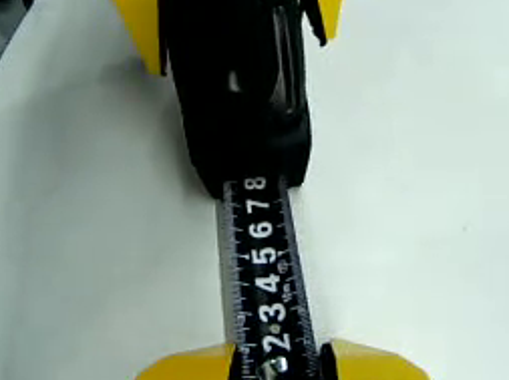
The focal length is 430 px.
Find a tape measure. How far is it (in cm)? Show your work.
Location: (260, 246)
Edge pixels: (230, 301), (303, 291)
Apparent span = √((303 − 230)² + (301 − 291)²) = 74 px
Physical span ≈ 2.3 cm
Depth = focal length × physical span ÷ apparent span = 430 × 2.3 ÷ 74 = 13.4 cm
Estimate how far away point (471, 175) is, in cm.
16.4
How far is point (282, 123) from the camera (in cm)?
13.9
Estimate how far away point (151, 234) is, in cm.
15.7
